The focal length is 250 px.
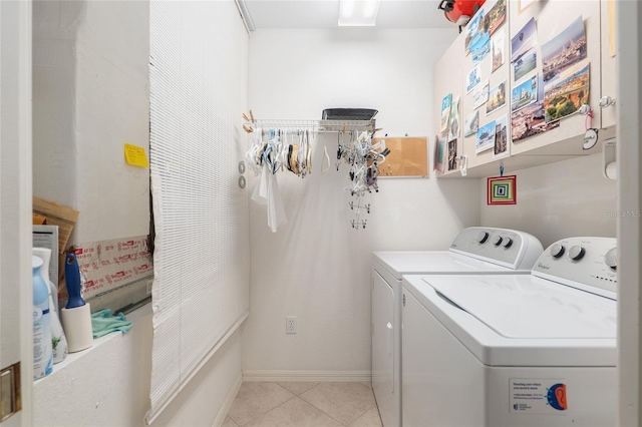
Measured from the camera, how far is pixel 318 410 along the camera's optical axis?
5.24 ft

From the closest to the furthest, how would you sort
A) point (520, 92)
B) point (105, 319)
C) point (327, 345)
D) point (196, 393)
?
1. point (105, 319)
2. point (520, 92)
3. point (196, 393)
4. point (327, 345)

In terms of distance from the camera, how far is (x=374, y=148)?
163 centimetres

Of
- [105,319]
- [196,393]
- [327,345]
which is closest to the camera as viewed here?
[105,319]

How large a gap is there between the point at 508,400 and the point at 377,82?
195cm

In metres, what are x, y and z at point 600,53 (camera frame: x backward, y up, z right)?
(-0.72, 0.45, 0.79)

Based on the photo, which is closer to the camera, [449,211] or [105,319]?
[105,319]

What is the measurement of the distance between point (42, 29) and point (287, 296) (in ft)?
5.71

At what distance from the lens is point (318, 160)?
1.90 metres

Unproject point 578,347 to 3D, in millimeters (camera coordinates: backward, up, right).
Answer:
(-523, -277, 531)

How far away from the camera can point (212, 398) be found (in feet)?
4.59

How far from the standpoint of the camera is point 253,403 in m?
1.66

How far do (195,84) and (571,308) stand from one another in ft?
5.18

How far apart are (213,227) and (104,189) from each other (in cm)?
52

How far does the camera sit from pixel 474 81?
1.32 metres

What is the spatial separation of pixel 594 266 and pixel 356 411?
147 centimetres

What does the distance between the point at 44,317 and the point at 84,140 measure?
51 centimetres

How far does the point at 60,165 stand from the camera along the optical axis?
72 cm

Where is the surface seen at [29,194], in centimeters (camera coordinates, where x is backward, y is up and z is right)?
(-49, 4, -56)

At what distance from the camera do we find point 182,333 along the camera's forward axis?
100cm

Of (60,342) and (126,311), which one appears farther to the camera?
(126,311)

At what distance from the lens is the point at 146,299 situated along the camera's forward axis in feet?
3.31

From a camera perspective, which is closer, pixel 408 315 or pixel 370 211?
pixel 408 315
